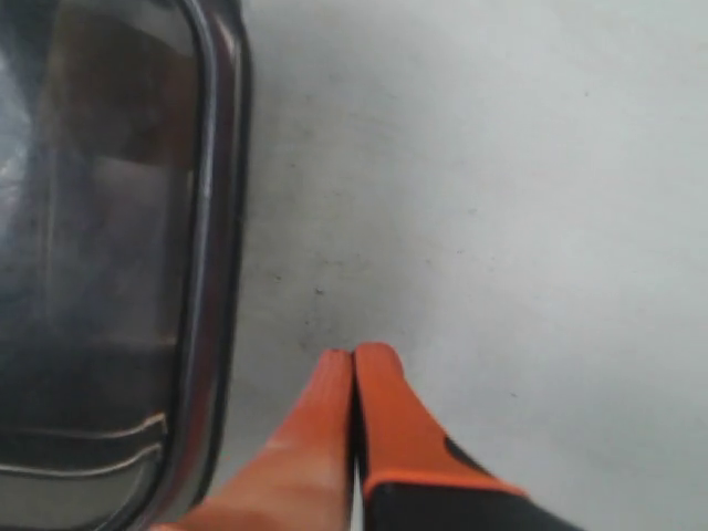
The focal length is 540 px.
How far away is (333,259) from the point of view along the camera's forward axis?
18.5 centimetres

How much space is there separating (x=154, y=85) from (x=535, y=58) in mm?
125

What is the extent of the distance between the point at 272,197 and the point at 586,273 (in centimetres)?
10.9

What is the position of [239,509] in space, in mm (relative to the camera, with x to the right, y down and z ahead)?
(-13, 31, 63)

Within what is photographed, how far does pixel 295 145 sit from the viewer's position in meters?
0.183

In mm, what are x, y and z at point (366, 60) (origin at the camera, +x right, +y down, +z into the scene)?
(5, -60, 181)

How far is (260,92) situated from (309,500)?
0.474 ft

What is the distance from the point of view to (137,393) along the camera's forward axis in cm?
18.4

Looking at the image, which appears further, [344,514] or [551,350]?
[551,350]

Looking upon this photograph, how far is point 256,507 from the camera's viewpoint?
6.4 centimetres

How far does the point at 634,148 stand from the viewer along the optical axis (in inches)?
7.19

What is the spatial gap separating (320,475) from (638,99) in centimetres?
16.7

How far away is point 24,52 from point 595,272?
20.0 centimetres

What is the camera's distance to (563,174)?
0.183 meters

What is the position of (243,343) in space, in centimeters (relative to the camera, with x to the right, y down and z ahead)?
(-3.7, 3.5, 18.8)

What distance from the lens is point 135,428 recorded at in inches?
7.27

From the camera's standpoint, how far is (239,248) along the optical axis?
185mm

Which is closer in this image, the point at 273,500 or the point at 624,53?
the point at 273,500

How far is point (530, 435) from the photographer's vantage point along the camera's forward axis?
0.617 ft

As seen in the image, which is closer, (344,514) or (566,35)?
(344,514)

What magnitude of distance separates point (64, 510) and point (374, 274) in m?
0.133
